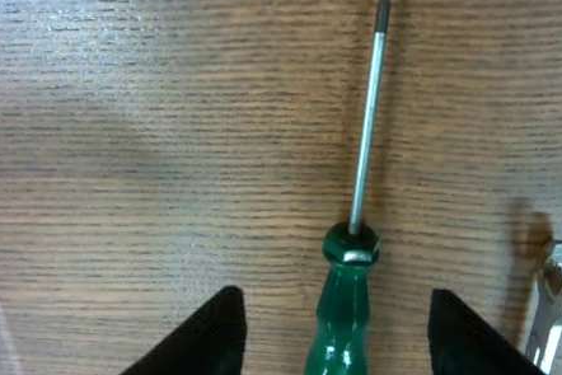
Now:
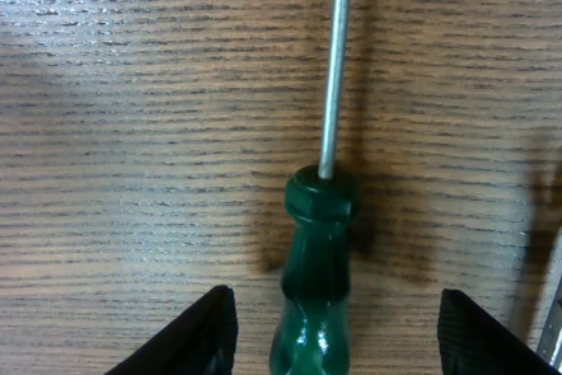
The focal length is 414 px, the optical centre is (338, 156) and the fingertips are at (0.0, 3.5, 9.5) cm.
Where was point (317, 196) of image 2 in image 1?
[346, 246]
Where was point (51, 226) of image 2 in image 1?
[135, 262]
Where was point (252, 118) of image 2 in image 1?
[299, 186]
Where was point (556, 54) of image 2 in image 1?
[525, 146]
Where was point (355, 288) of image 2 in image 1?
[373, 318]
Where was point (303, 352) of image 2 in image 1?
[331, 367]
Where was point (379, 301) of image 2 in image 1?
[390, 329]
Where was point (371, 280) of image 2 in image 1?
[386, 311]
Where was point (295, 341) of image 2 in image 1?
[325, 358]
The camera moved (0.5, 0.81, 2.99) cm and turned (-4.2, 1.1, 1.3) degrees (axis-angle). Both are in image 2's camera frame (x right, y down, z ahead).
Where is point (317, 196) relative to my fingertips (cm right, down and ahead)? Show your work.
In image 1: (346, 246)
Lens distortion: small
Without the rotation = (346, 246) rotated by (4.2, -1.1, -1.3) degrees = (340, 215)
Disparity in x = 340 − 317 = 23 px
Pixels from centre = 340 − 338 = 2 px
Depth = (focal length × move right − pixels from centre × move ahead) ÷ disparity = (414 × 0.5 − 2 × 2.99) ÷ 23 = (207 − 5.98) ÷ 23 = 201.02 ÷ 23 = 8.7 cm
Right of the camera = (x − centre x) × depth ÷ focal length = (317 − 338) × 8.7 ÷ 414 = -0.4 cm
Down from the camera = (y − centre y) × depth ÷ focal length = (196 − 156) × 8.7 ÷ 414 = 0.8 cm
From the fingertips = (right, down, depth) − fingertips = (-0.4, 0.8, 8.7) − (0.0, 3.5, 9.5) = (-0.4, -2.7, -0.8) cm
Would closing now pinch that exact spot? no
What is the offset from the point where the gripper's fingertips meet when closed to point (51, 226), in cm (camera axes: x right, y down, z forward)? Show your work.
In image 1: (135, 262)
Lens distortion: small
Without the rotation = (135, 262) rotated by (4.2, -1.1, -1.3) degrees = (131, 236)
Disparity in x = 131 − 51 = 80 px
Pixels from centre = 131 − 338 = -207 px
Depth = (focal length × move right − pixels from centre × move ahead) ÷ disparity = (414 × 0.5 − (-207) × 2.99) ÷ 80 = (207 − (-618.93)) ÷ 80 = 825.93 ÷ 80 = 10.3 cm
Right of the camera = (x − centre x) × depth ÷ focal length = (51 − 338) × 10.3 ÷ 414 = -7.1 cm
Down from the camera = (y − centre y) × depth ÷ focal length = (226 − 156) × 10.3 ÷ 414 = 1.7 cm
From the fingertips = (right, down, depth) − fingertips = (-7.1, 1.7, 10.3) − (0.0, 3.5, 9.5) = (-7.1, -1.8, 0.8) cm
Would closing now pinch that exact spot? no
